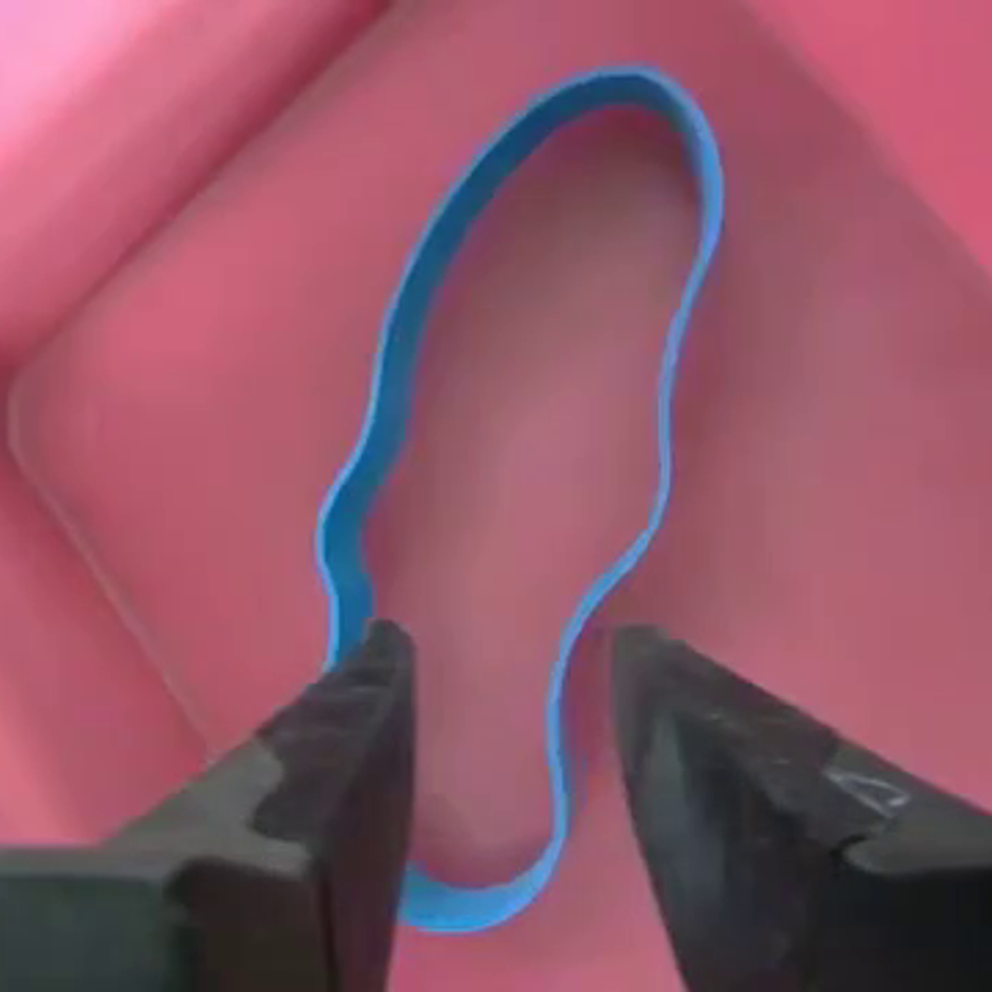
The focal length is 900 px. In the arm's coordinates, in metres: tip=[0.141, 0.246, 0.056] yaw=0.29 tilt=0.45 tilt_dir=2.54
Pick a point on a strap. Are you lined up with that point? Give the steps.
Strap: pixel (442, 907)
Spot straight below the gripper: (581, 609)
Offset right in the image: about -0.024 m
Offset up in the image: about -0.056 m
Image right, in the arm's axes = (cos(yaw), sin(yaw)) = (cos(0.29), sin(0.29)) = (0.958, 0.286)
Image up, in the arm's axes = (-sin(yaw), cos(yaw)) = (-0.286, 0.958)
Move = offset right * image right + offset up * image up = -0.024 * (0.958, 0.286) + (-0.056) * (-0.286, 0.958) = (-0.007, -0.061) m
Target = tip + move = (0.141, 0.246) + (-0.007, -0.061) = (0.134, 0.185) m
Distance to move = sqrt((-0.007)^2 + (-0.061)^2) = 0.061 m
Lined up (within 0.02 m)? 0.061 >= 0.02, so no
